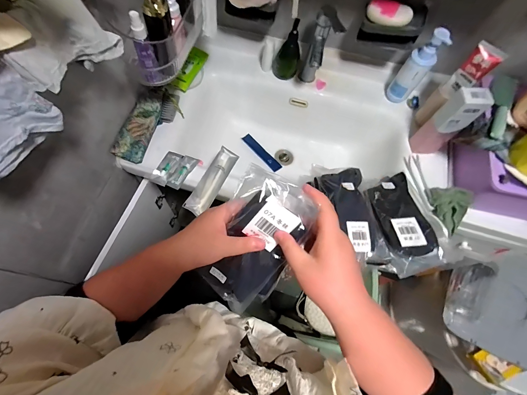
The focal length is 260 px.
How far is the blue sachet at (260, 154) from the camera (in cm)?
84.1
